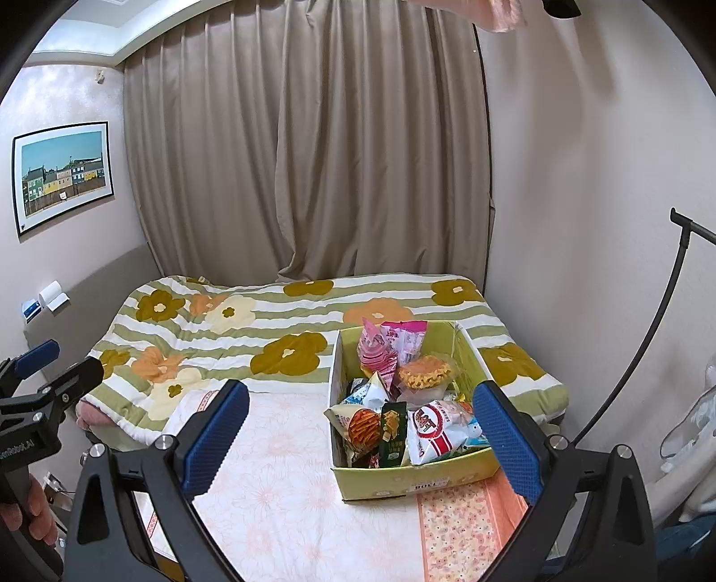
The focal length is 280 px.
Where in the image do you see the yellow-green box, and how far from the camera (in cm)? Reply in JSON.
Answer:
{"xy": [403, 481], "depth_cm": 28.6}

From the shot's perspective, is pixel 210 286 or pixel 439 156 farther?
pixel 210 286

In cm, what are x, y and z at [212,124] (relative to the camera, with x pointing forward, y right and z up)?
(114.9, -82.2, 103.5)

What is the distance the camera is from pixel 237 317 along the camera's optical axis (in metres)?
1.16

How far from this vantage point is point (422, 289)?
1.25 meters

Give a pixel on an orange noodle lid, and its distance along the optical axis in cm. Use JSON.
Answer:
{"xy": [425, 372], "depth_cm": 41.0}

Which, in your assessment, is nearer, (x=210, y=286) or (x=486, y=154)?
(x=486, y=154)

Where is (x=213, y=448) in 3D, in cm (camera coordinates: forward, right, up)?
(7.9, -5.1, -5.1)

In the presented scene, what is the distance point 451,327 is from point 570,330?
584mm

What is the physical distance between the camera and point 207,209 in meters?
1.41

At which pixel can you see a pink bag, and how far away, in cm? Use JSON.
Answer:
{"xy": [403, 340], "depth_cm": 47.5}

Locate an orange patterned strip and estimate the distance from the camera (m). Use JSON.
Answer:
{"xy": [461, 519], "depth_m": 0.277}

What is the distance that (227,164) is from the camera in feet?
4.20

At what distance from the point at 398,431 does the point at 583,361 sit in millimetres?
757

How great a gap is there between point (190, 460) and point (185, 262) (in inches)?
71.74

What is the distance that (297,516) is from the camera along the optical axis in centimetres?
31.2

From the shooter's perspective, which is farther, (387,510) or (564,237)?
(564,237)

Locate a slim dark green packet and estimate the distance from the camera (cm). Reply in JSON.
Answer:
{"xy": [393, 430], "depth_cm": 32.6}

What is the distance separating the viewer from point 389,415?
333mm

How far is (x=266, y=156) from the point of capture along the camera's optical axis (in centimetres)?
125.9

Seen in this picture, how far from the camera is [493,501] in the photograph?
0.28 meters

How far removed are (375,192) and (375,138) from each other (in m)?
0.30

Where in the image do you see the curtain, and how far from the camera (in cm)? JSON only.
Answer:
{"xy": [313, 157], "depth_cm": 124.2}
